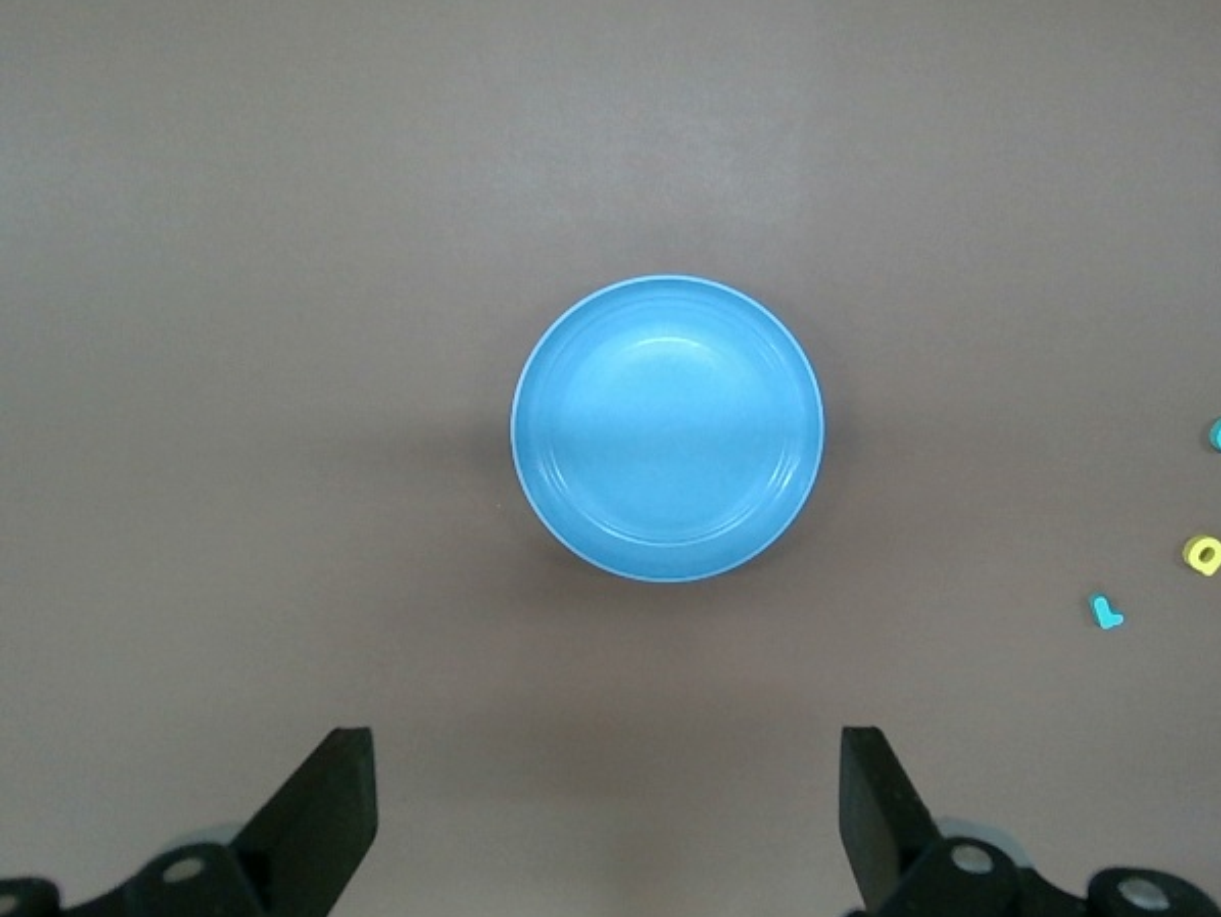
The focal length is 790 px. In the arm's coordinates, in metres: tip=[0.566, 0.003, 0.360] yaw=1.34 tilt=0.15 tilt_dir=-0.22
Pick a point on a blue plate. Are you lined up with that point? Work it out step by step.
Blue plate: at (668, 427)
Spot straight below the gripper: (642, 413)
Offset right in the picture ~ 0.017 m
Offset up in the picture ~ -0.010 m
Picture right, in the arm's axes = (cos(yaw), sin(yaw)) = (cos(1.34), sin(1.34)) = (0.229, 0.973)
Picture up, in the arm's axes = (-sin(yaw), cos(yaw)) = (-0.973, 0.229)
Move = offset right * picture right + offset up * picture up = 0.017 * (0.229, 0.973) + (-0.010) * (-0.973, 0.229) = (0.014, 0.014) m
Target = tip + move = (0.566, 0.003) + (0.014, 0.014) = (0.580, 0.017) m
Length of the move = sqrt(0.014**2 + 0.014**2) = 0.01980 m
Lined up (within 0.02 m)? 0.01980 < 0.02, so yes
